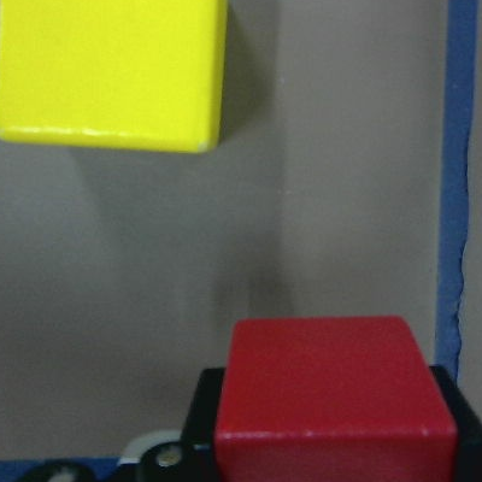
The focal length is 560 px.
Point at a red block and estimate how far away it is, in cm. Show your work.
Pixel: (331, 400)
Endpoints: (221, 400), (442, 400)
Apparent size = 442 − 221 = 221 px
Real size ≈ 4.6 cm
Depth = focal length × real size ÷ apparent size = 560 × 4.6 ÷ 221 = 11.7 cm
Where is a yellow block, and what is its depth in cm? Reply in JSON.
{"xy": [112, 27], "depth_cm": 12.6}
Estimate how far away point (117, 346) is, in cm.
18.3
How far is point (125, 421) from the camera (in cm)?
18.5
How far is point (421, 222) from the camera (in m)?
0.186
